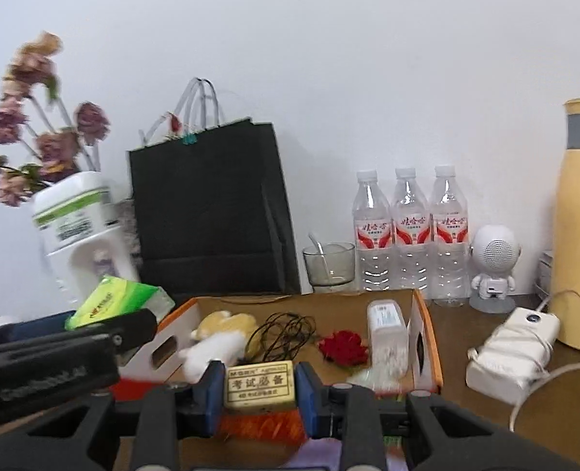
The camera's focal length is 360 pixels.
beige eraser (x, y) = (260, 386)
can see the black paper bag = Yes
true distance the spot at (253, 374) to the spot at (26, 434) = 0.082 m
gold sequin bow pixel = Can't see any gold sequin bow
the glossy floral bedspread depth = Glossy floral bedspread not visible
range to the spot at (269, 152) = 0.561 m
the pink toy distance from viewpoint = Not in frame
